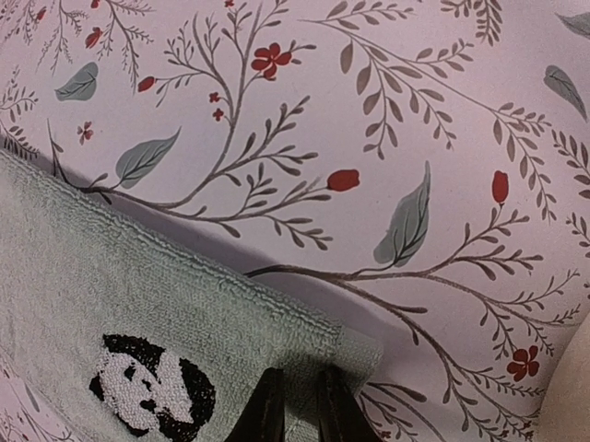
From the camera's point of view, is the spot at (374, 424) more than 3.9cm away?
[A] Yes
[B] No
A

